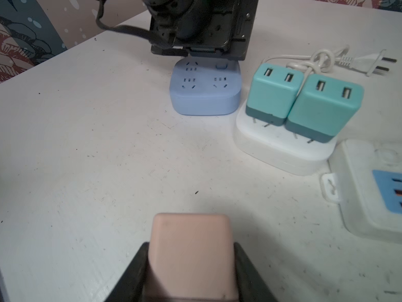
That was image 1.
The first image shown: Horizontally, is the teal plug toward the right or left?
right
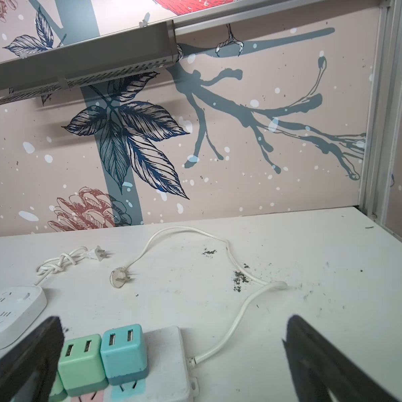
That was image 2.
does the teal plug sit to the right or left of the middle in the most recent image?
left
